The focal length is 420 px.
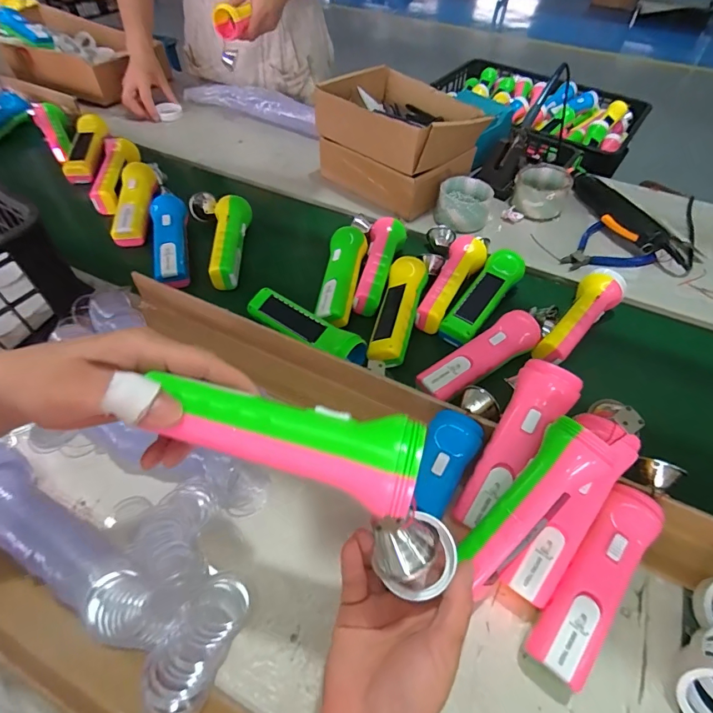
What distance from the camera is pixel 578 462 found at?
1.012 feet

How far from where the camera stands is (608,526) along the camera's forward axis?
34.4cm

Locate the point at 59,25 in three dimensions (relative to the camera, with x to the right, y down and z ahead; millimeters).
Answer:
(-731, -816, 1039)

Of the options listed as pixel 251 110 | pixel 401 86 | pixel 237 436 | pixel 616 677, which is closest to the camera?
pixel 237 436

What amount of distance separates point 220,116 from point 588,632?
105.5cm

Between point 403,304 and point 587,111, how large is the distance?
4.077 ft

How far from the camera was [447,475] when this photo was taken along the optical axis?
1.241ft

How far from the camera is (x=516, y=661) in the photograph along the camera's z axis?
1.073ft

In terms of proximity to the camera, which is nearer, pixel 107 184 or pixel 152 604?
pixel 152 604

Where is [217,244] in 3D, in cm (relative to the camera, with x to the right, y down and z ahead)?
(-18.9, -15.3, 57.5)

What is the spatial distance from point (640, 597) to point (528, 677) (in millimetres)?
118

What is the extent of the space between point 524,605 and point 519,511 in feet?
0.330

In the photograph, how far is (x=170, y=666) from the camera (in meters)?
0.312

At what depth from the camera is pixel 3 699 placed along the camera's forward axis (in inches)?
12.57

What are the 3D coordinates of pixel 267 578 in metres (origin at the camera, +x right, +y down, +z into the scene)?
(-0.077, 0.192, 0.365)

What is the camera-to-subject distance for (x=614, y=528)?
0.343 metres

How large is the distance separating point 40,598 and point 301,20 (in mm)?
1133

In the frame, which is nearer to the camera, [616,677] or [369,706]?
[369,706]

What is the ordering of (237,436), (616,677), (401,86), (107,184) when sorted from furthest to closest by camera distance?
(401,86), (107,184), (616,677), (237,436)

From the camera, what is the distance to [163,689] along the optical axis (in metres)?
0.302

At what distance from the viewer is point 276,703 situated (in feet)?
1.014

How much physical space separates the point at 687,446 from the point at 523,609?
0.854 ft

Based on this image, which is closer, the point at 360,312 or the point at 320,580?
the point at 320,580
